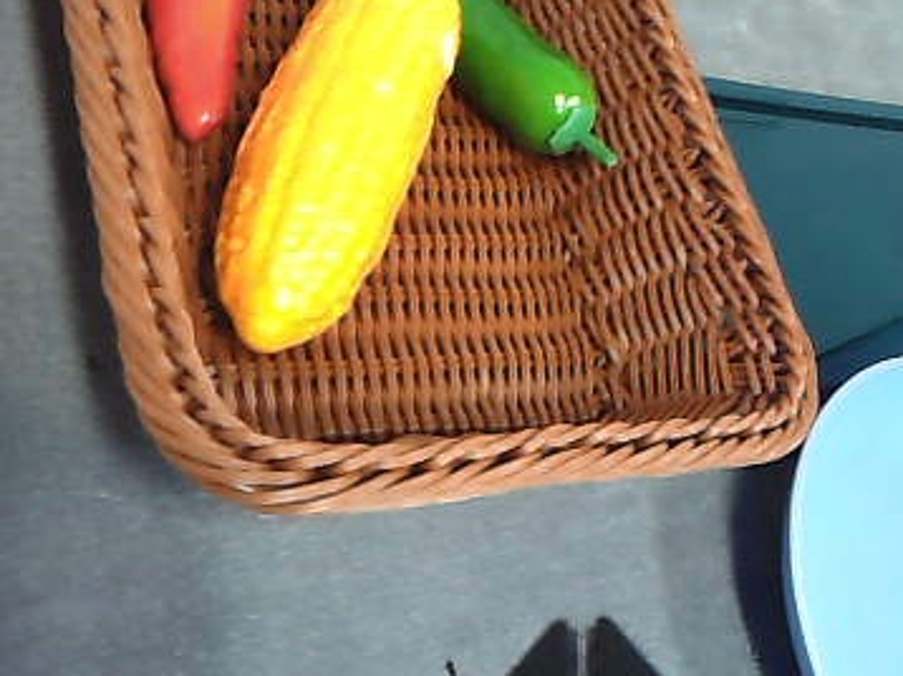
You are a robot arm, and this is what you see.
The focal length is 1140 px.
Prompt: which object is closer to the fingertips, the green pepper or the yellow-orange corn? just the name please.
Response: The yellow-orange corn.

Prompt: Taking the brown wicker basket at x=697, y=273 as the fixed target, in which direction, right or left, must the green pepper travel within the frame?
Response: Right.

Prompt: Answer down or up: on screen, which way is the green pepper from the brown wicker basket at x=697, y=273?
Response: Up.

